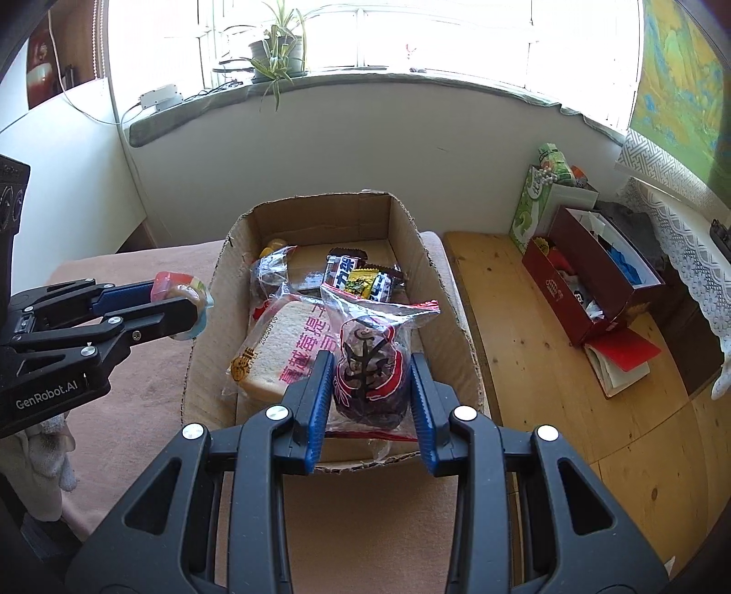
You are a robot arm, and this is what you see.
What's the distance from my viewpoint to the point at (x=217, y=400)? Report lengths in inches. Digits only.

6.4

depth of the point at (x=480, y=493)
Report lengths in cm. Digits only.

4.6

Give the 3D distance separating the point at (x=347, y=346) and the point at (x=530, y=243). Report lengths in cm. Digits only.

71.8

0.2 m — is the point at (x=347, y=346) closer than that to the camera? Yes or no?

yes

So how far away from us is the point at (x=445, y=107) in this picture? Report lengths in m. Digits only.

0.542

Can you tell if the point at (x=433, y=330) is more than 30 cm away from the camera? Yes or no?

no

